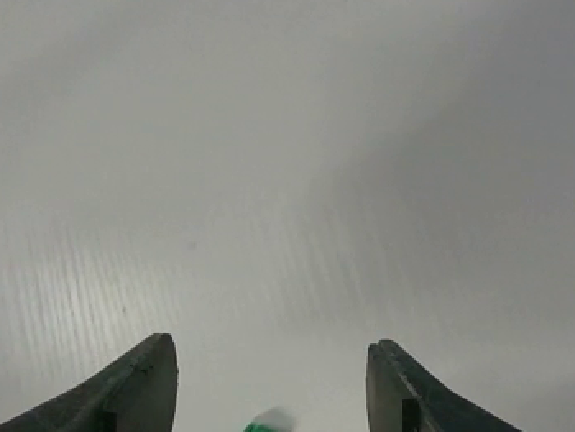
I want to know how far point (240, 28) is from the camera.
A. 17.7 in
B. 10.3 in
B
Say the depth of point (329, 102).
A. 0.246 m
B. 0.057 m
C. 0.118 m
A
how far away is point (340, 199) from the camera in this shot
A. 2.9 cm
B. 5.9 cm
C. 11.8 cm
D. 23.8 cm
D
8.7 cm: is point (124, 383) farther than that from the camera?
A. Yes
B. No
A
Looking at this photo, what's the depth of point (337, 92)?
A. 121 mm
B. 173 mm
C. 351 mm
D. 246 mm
D
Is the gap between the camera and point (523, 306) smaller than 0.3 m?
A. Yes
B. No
A
